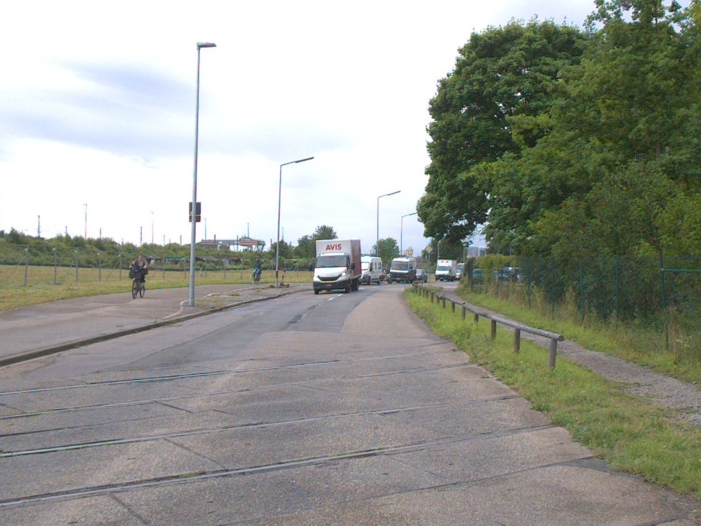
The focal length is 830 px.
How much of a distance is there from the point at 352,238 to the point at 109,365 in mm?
36687

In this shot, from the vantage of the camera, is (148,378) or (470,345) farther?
(470,345)

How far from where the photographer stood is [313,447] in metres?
7.06

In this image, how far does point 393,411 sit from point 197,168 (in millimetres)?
21254

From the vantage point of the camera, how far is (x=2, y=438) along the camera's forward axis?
291 inches

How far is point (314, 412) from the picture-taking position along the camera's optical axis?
875cm

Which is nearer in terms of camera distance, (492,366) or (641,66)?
(492,366)

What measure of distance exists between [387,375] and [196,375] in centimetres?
266

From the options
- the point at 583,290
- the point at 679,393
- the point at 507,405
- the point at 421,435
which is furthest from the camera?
the point at 583,290

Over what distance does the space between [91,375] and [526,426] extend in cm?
635

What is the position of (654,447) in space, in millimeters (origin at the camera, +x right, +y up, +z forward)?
(2504, -1450, 6750)

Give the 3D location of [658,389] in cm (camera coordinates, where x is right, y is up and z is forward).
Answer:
(399, -156, 1061)

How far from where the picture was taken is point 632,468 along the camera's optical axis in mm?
6169

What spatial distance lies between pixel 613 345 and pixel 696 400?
6.29 m

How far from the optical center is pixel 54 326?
1849cm

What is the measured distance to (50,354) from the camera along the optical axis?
13826 mm

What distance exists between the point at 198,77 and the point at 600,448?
79.3ft

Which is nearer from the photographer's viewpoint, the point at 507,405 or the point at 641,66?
the point at 507,405

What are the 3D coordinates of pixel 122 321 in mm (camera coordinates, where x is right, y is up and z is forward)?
(-5565, -1370, 20429)

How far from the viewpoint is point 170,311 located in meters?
25.0

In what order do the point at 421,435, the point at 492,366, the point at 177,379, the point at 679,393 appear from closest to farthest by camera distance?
1. the point at 421,435
2. the point at 679,393
3. the point at 177,379
4. the point at 492,366

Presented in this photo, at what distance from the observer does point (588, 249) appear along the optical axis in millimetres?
21980

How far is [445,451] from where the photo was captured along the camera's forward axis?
22.7 feet
